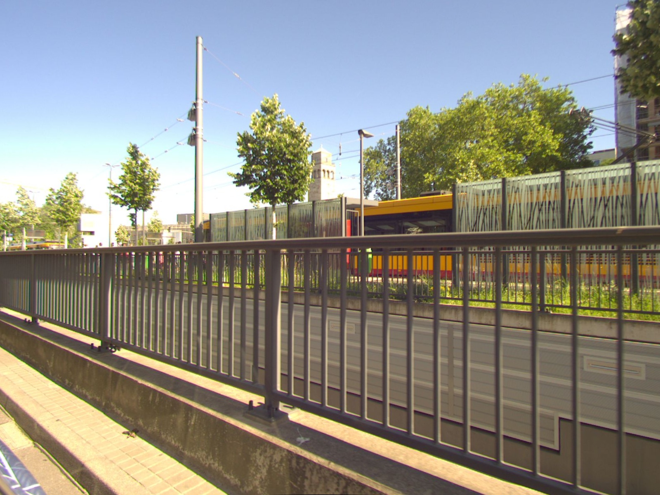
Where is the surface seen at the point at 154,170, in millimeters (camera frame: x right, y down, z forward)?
(-8569, -3670, 19963)

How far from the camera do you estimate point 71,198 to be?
83.1 ft

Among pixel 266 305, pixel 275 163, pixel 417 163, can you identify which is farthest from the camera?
pixel 417 163

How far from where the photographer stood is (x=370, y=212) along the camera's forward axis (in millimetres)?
16651

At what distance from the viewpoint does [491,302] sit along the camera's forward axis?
302 inches

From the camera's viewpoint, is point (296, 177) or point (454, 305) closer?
point (454, 305)

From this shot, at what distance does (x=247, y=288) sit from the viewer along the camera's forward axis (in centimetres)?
1209

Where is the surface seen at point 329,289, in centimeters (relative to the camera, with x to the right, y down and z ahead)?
(0, 96, 972)

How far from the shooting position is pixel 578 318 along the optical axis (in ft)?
20.5

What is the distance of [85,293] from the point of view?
14.3ft

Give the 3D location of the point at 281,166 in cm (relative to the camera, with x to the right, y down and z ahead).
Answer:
(-146, -239, 1243)

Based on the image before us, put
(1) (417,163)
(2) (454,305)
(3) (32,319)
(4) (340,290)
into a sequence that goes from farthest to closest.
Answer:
(1) (417,163) → (4) (340,290) → (2) (454,305) → (3) (32,319)

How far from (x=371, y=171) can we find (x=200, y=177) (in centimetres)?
4312

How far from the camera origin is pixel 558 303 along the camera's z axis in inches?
264

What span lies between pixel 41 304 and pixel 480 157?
1484 inches

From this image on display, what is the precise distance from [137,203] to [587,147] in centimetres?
4747

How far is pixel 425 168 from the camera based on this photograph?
43.9m

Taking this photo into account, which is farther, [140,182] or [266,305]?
[140,182]

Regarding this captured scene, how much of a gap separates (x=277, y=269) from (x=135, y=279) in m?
8.87

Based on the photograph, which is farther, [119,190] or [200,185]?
[119,190]

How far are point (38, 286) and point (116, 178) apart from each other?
14.9 metres

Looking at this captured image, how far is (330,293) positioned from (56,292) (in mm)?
6295

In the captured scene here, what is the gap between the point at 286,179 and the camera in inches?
525
